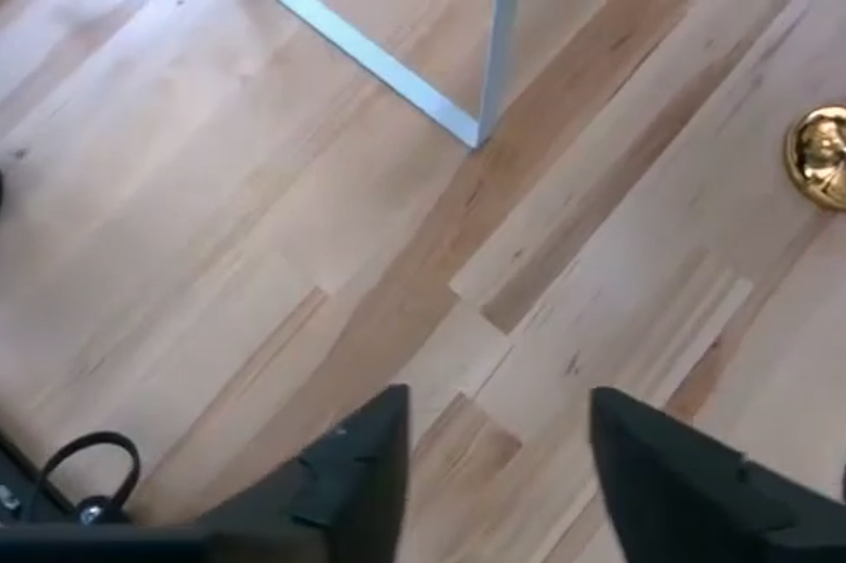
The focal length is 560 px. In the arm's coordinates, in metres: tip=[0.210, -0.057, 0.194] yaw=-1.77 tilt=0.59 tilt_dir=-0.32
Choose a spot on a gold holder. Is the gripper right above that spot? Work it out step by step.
Gold holder: pixel (843, 149)
Going straight down, the gripper lands at: (440, 438)
Offset right in the image ≈ 0.228 m
Offset up in the image ≈ 0.159 m
Image right, in the arm's axes = (cos(yaw), sin(yaw)) = (cos(-1.77), sin(-1.77)) = (-0.198, -0.980)
Image up, in the arm's axes = (-sin(yaw), cos(yaw)) = (0.980, -0.198)
Move = offset right × image right + offset up × image up = 0.228 × (-0.198, -0.980) + 0.159 × (0.980, -0.198) = (0.111, -0.255) m
Target = tip + move = (0.210, -0.057) + (0.111, -0.255) = (0.321, -0.312) m
Length of the move = √(0.111² + (-0.255)²) = 0.278 m
Lined up (within 0.02 m)? 0.278 ≥ 0.02, so no
